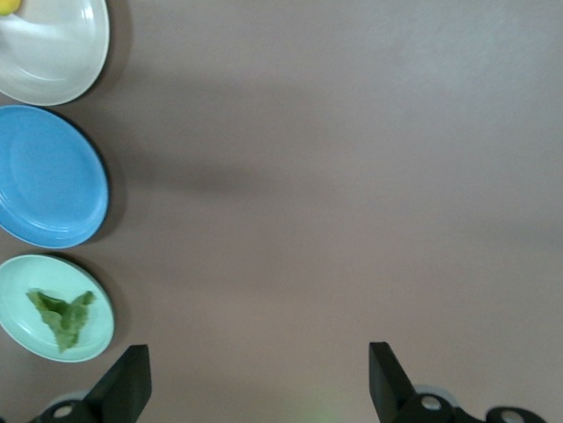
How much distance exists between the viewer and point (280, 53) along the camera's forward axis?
1.397 feet

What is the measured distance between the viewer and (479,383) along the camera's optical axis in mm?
554

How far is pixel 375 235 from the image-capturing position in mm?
490

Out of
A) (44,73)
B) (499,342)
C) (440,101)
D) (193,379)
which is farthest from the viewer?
(193,379)

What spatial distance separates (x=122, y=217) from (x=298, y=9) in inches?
14.02

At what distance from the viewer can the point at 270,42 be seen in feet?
1.387

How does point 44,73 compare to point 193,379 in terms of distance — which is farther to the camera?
point 193,379

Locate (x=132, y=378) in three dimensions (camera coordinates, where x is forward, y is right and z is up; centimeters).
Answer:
(13.2, -5.3, -5.9)

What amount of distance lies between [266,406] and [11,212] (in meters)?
0.495

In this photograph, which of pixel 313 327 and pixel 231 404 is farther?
pixel 231 404

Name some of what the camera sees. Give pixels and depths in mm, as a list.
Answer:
- lettuce (63, 313): 571 mm
- blue plate (38, 177): 513 mm
- mint plate (14, 333): 600 mm
- beige plate (58, 48): 443 mm

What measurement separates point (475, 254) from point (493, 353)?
0.542ft

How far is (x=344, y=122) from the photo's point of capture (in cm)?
44.4

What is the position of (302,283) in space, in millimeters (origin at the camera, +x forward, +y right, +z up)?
(529, 30, -103)

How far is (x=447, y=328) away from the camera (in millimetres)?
526

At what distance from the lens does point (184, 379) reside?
2.045 ft

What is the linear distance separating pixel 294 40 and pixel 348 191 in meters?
0.189

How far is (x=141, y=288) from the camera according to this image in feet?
1.863
